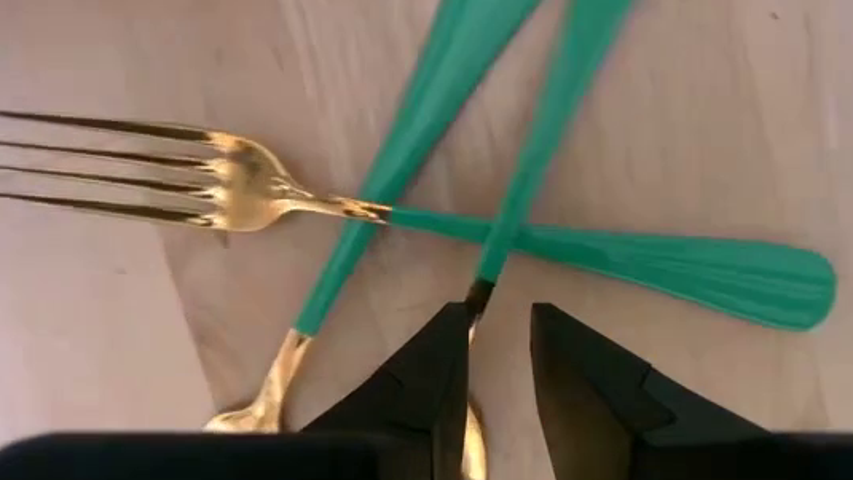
| the gold-tined fork located at (251, 188) left-right offset relative to the gripper | 5.8 centimetres left. |
| the gold-tined fork located at (251, 188) offset from the gripper tips along pointing direction | 1.9 centimetres. |
| Tool tip up/down in camera frame to the gold-tined fork located at (251, 188) | Up. |
